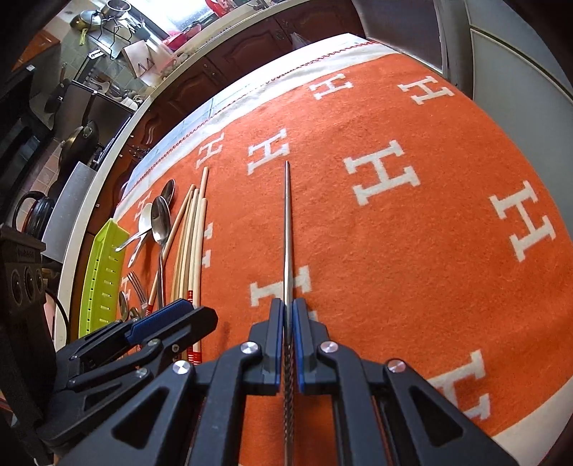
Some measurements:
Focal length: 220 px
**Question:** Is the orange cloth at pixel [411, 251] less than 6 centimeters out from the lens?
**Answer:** No

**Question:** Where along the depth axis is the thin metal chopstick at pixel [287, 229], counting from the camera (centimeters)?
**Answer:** 14.9 centimeters

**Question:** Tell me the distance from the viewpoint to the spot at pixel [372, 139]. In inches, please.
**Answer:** 5.8 inches

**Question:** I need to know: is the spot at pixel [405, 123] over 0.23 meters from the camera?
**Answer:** No

